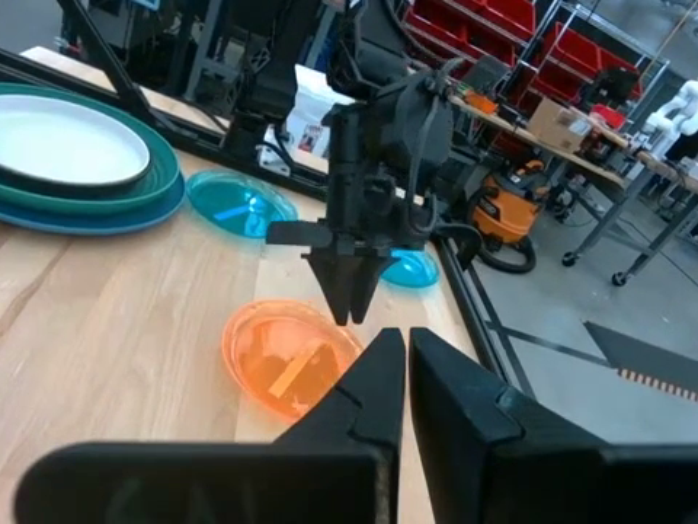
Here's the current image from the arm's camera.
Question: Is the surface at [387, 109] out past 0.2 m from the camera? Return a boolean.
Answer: true

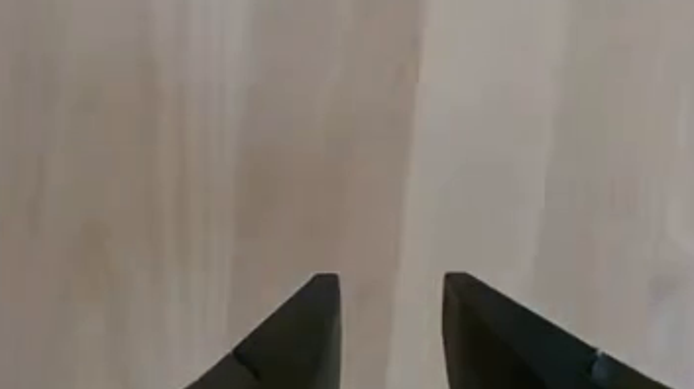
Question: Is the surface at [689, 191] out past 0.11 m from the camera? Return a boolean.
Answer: true

